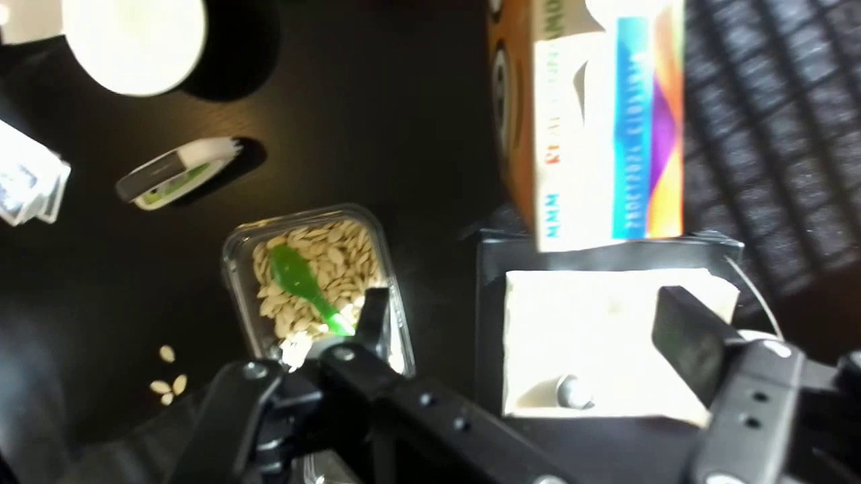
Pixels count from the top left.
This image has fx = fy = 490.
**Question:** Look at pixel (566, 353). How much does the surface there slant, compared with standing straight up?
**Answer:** 84 deg.

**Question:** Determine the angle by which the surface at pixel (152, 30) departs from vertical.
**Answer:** 89 deg.

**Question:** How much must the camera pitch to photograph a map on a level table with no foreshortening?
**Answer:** 12 deg.

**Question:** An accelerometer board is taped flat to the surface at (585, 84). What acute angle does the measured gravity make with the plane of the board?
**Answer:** 83 deg.

